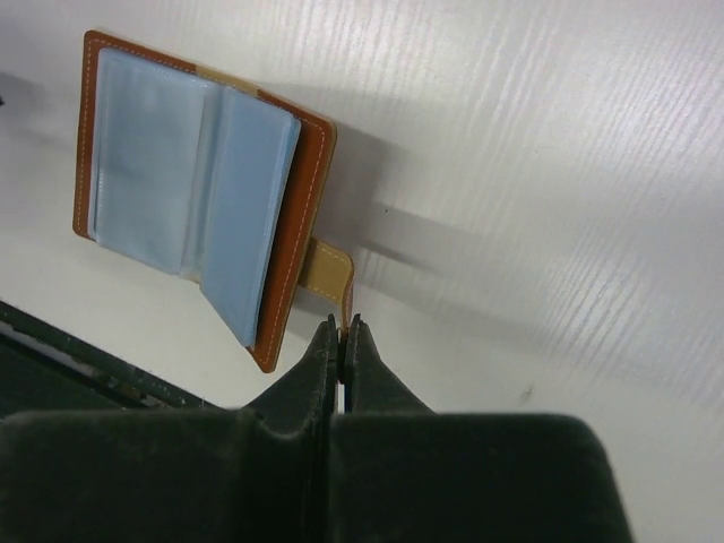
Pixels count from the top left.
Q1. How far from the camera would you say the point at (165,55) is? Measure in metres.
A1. The point at (165,55) sits about 0.20 metres away.

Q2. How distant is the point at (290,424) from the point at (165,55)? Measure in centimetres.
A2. Around 20 centimetres, point to point.

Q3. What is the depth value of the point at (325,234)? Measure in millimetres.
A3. The camera is 206 millimetres from the point at (325,234).

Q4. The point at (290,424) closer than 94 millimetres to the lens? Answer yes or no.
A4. yes

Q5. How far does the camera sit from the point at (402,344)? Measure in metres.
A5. That's 0.21 metres.

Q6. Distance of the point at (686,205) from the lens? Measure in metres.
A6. Around 0.16 metres.

